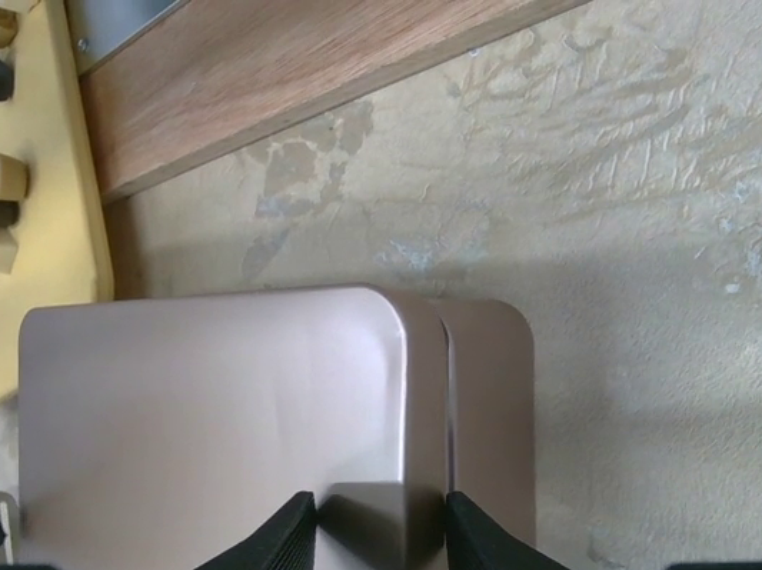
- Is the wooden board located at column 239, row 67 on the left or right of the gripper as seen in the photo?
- Left.
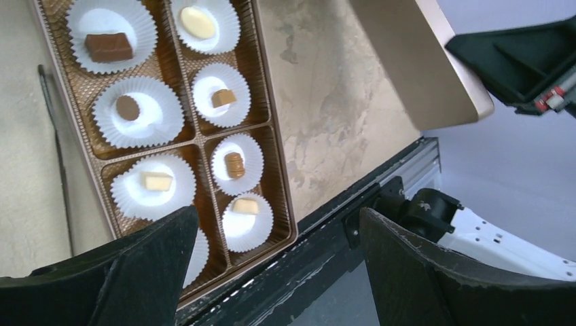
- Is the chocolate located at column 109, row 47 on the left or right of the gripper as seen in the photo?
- Left.
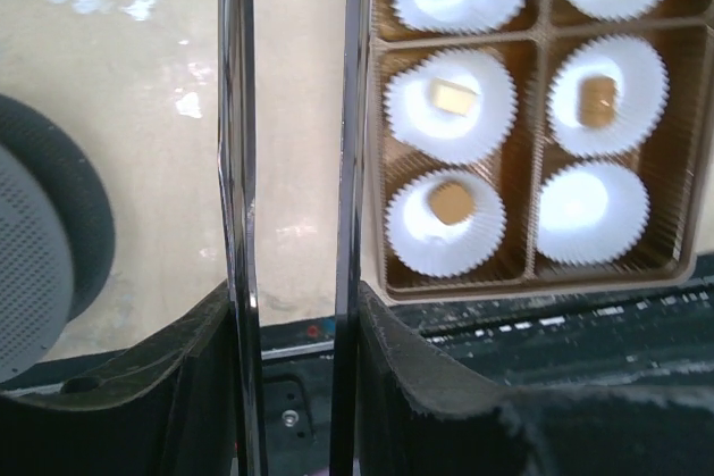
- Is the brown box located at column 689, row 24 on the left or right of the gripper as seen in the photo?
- Right.
